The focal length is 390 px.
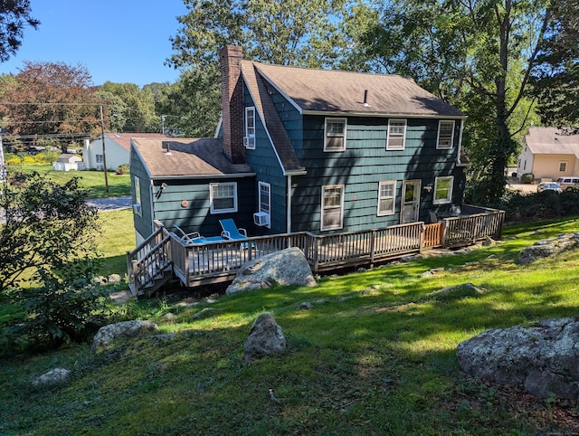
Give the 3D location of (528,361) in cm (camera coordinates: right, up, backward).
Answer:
(253, -152, -416)

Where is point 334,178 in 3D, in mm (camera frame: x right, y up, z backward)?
(1671, 1469, -14688)

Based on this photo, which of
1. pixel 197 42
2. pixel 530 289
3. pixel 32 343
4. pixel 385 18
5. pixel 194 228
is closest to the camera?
pixel 530 289

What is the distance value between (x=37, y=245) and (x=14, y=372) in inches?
125

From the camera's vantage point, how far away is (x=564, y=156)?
46.2 m

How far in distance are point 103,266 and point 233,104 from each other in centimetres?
939

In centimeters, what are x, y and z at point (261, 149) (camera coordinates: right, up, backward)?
(-109, 260, -1499)

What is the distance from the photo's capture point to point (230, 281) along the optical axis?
12.4 m

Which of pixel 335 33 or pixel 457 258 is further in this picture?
pixel 335 33

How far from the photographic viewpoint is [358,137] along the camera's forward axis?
14.8 meters

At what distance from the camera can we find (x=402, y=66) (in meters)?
24.8

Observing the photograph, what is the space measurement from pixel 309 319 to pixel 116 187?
125 ft

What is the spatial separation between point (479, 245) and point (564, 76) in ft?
41.2

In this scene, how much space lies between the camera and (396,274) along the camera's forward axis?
11852 millimetres

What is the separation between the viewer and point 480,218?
15758mm

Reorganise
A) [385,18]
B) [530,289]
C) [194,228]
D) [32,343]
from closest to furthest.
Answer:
[530,289]
[32,343]
[194,228]
[385,18]

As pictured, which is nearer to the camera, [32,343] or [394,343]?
[394,343]

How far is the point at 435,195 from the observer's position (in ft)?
57.1

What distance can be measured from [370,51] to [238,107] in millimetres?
12474

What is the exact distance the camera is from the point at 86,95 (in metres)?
59.8

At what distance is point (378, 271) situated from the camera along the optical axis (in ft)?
41.8

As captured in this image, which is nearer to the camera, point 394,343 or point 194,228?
point 394,343

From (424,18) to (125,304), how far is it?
882 inches
